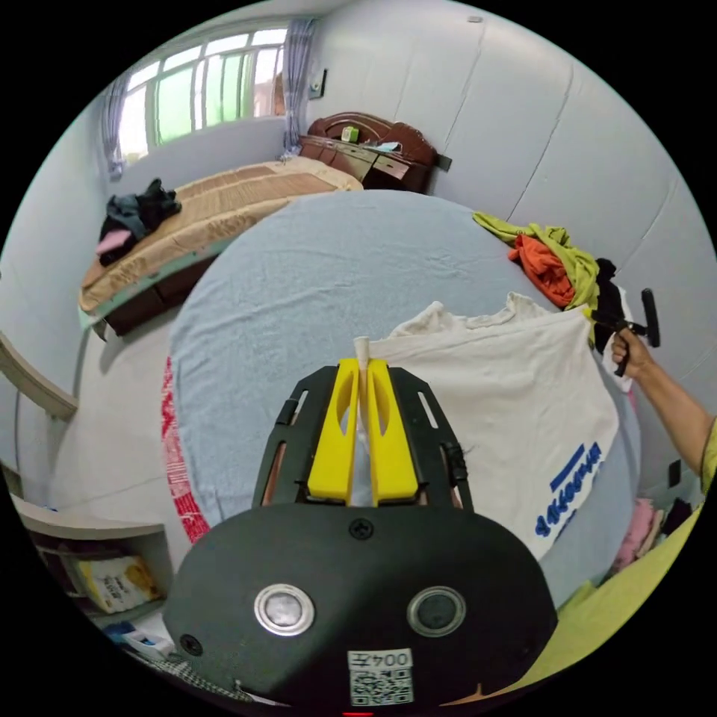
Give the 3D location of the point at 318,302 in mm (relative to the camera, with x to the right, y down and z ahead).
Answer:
(-74, -102, 334)

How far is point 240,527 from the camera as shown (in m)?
0.042

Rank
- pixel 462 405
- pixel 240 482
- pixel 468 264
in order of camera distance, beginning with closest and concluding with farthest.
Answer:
pixel 240 482 < pixel 462 405 < pixel 468 264

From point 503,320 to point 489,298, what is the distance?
6.4cm

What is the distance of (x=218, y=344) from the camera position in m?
0.271

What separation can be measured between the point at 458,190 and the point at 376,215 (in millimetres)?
1033

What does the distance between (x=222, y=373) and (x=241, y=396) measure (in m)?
0.048

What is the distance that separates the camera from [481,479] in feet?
0.727

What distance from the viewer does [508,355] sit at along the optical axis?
1.130ft

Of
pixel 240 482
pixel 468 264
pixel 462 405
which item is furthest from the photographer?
pixel 468 264

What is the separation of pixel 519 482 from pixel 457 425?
0.140m

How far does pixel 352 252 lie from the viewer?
0.414m

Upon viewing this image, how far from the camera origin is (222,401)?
0.235m

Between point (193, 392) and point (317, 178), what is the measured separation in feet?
7.450

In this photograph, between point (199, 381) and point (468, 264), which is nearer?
point (199, 381)

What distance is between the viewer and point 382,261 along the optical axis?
0.413 metres

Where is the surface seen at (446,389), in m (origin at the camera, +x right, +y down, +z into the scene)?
(0.119, 0.036, 0.287)

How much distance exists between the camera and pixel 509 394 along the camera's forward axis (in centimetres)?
29.1

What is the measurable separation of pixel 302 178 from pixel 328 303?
2.126 metres

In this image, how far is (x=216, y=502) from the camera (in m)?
0.176

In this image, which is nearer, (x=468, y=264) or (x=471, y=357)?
(x=471, y=357)

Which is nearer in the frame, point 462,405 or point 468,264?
point 462,405

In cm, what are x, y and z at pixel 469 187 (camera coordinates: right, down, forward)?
(66.7, -110.8, 93.5)
